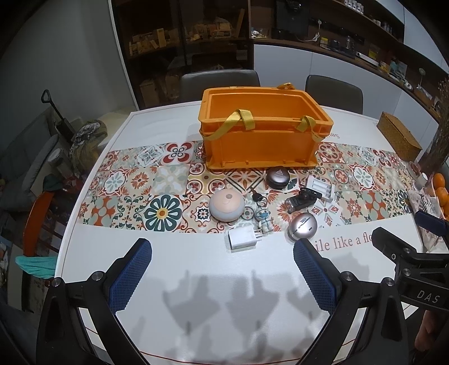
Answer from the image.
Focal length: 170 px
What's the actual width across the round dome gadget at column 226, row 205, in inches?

2.8 in

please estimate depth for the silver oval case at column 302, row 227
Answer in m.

0.295 m

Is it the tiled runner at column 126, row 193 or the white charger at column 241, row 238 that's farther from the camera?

the tiled runner

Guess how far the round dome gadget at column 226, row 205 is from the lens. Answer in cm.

33.1 cm

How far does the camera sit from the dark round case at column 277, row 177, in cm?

37.1 cm

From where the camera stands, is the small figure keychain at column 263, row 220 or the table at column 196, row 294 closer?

the table

